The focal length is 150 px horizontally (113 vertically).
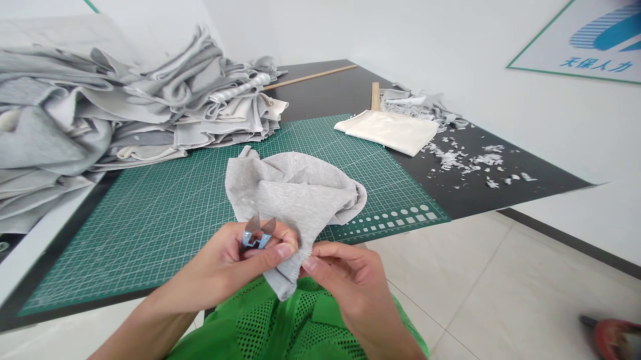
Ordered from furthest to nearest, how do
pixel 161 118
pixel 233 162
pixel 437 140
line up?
pixel 437 140
pixel 161 118
pixel 233 162

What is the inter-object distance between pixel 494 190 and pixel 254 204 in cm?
43.5

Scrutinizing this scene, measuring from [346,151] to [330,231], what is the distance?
23.8 cm

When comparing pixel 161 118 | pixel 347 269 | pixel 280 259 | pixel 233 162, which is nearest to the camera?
pixel 280 259

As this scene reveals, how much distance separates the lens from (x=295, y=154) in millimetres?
316

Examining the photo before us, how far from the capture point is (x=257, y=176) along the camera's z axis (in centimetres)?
30.2

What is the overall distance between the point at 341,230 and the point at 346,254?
8.6 centimetres

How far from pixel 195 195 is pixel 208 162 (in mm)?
117

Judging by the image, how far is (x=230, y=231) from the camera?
0.139 metres

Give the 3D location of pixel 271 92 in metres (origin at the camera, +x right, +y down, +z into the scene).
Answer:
(-0.229, -0.582, 0.776)

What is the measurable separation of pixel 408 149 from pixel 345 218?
0.259 metres

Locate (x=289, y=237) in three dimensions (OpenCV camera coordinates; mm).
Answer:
(-26, 75, 148)

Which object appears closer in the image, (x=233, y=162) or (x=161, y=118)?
(x=233, y=162)

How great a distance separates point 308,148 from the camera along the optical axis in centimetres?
38.2

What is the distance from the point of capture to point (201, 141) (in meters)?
0.378

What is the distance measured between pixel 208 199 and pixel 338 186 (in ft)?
0.832

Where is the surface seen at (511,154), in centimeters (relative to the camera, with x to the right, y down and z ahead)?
(43.3, -7.1, 34.1)

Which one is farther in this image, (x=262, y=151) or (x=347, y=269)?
(x=262, y=151)

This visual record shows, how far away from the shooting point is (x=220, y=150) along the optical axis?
39.7cm

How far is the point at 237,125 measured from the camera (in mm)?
352

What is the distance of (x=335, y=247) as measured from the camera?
15.9 centimetres

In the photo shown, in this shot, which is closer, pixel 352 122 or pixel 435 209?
pixel 435 209

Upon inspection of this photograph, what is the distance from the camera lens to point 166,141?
0.370 metres
